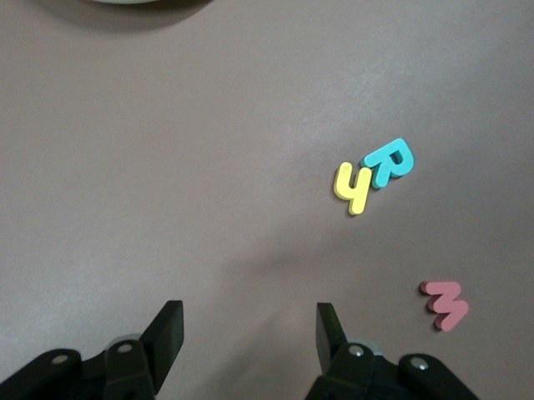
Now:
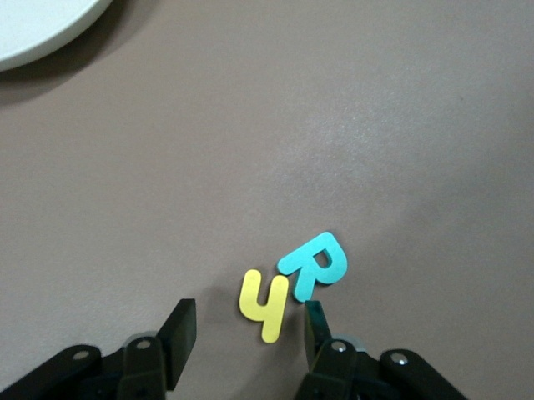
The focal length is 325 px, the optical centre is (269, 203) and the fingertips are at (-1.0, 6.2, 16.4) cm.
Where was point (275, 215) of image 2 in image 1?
[361, 125]
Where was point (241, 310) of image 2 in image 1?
[337, 190]
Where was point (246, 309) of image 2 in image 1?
[340, 189]
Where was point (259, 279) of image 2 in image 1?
[351, 169]
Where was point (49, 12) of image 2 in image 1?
out of view
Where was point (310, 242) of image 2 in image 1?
[387, 145]
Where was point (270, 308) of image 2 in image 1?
[358, 190]
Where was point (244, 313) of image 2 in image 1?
[339, 192]
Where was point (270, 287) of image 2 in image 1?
[358, 175]
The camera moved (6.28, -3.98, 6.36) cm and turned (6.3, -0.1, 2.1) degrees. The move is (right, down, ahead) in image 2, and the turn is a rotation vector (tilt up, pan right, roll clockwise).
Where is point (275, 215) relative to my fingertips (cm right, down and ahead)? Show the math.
Match in image 1: (361, 125)
Lens distortion: small
Without the rotation = (361, 125) rotated by (-6.3, 0.1, -2.1) degrees = (358, 159)
Disparity in x = 358 − 275 = 83 px
Pixels from centre = 358 − 269 = 89 px
Depth = (focal length × move right − pixels from centre × move ahead) / disparity = (325 × 6.28 − 89 × 6.36) / 83 = (2041 − 566.04) / 83 = 1474.96 / 83 = 17.8 cm
Right of the camera = (x − centre x) × depth / focal length = (275 − 269) × 17.8 / 325 = 0.3 cm
Down from the camera = (y − centre y) × depth / focal length = (215 − 203) × 17.8 / 325 = 0.7 cm
Offset = (right, down, depth) − fingertips = (0.3, 0.7, 17.8) − (-1.0, 6.2, 16.4) = (1.3, -5.5, 1.4) cm
Would the fingertips close on that exact spot? no
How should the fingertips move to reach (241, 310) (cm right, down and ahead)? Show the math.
Match in image 1: (337, 190)
Lens distortion: small
Without the rotation = (337, 190) rotated by (-6.3, 0.1, -2.1) degrees = (338, 223)
Disparity in x = 338 − 241 = 97 px
Pixels from centre = 338 − 269 = 69 px
Depth = (focal length × move right − pixels from centre × move ahead) / disparity = (325 × 6.28 − 69 × 6.36) / 97 = (2041 − 438.84) / 97 = 1602.16 / 97 = 16.5 cm
Right of the camera = (x − centre x) × depth / focal length = (241 − 269) × 16.5 / 325 = -1.4 cm
Down from the camera = (y − centre y) × depth / focal length = (310 − 203) × 16.5 / 325 = 5.4 cm
Offset = (right, down, depth) − fingertips = (-1.4, 5.4, 16.5) − (-1.0, 6.2, 16.4) = (-0.4, -0.8, 0.1) cm
Would the fingertips close on that exact spot? yes
